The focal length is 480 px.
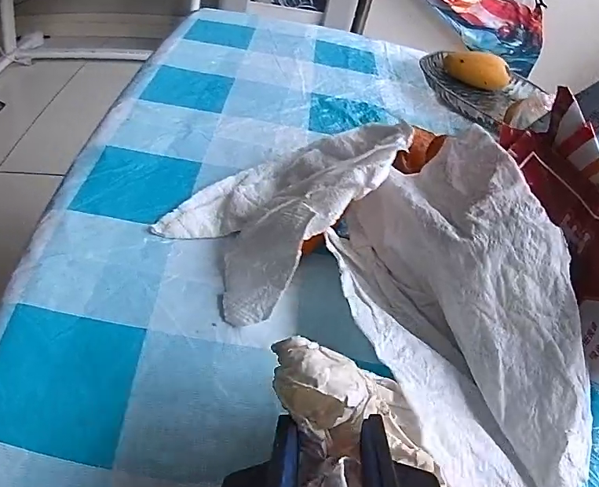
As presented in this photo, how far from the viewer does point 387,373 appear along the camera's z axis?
0.178 m

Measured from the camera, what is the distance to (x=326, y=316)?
0.193 metres

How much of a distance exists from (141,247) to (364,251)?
95 mm

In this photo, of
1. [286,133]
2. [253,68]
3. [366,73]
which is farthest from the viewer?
[366,73]

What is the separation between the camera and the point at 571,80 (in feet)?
4.210

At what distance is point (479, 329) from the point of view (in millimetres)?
166

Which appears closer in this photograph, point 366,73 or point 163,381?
point 163,381

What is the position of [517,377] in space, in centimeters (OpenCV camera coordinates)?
(7.9, 4.7, 15.7)

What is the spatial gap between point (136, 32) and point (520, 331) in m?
1.542

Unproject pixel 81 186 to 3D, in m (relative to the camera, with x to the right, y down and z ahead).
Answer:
(-0.108, -0.031, 0.222)

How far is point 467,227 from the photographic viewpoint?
0.593 feet

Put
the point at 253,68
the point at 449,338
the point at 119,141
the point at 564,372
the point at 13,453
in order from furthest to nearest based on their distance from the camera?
1. the point at 253,68
2. the point at 119,141
3. the point at 449,338
4. the point at 564,372
5. the point at 13,453

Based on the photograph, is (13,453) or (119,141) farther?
(119,141)

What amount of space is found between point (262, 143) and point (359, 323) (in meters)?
0.142

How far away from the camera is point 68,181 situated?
225mm

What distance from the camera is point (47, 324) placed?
0.163 metres

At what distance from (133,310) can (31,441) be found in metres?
0.064

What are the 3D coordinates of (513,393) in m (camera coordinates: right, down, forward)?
(0.078, 0.053, 0.157)

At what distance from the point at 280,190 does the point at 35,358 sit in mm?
128

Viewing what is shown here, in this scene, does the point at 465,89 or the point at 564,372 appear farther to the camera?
the point at 465,89

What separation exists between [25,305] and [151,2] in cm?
143.6

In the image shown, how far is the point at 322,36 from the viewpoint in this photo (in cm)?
43.5

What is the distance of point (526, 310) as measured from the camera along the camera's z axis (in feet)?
0.530
